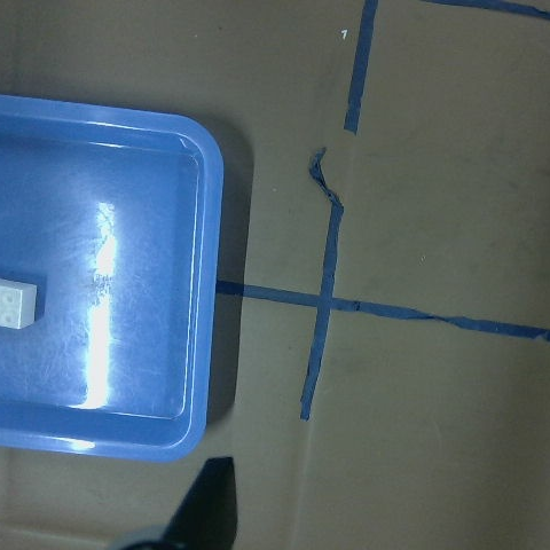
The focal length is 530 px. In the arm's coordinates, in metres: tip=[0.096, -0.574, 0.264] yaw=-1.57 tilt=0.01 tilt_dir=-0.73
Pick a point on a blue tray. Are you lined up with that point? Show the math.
Blue tray: at (104, 194)
Spot straight below the gripper: (368, 313)
Gap right in the image ≈ -0.201 m
Gap up in the image ≈ 0.100 m
Image right, in the arm's axes = (cos(yaw), sin(yaw)) = (cos(-1.57), sin(-1.57)) = (0.001, -1.000)
Image up, in the arm's axes = (-sin(yaw), cos(yaw)) = (1.000, 0.001)
Move = gap right × image right + gap up × image up = -0.201 × (0.001, -1.000) + 0.100 × (1.000, 0.001) = (0.100, 0.201) m
Goal = tip + move = (0.096, -0.574) + (0.100, 0.201) = (0.196, -0.373) m
Length of the move = √(0.100² + 0.201²) = 0.225 m
Lined up (within 0.02 m)? 0.225 ≥ 0.02, so no
